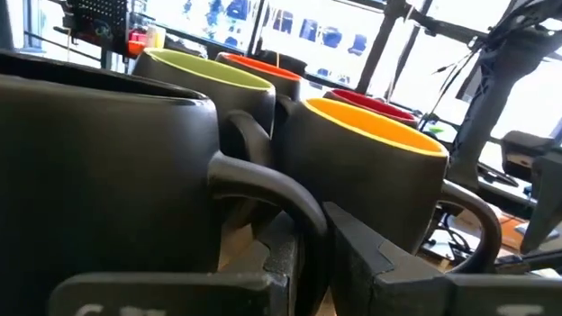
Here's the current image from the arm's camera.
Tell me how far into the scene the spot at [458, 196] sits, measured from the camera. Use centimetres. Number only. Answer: 15.1
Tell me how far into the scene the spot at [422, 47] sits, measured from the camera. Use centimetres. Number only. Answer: 267.0
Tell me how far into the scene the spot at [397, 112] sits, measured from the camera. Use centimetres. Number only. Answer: 28.3
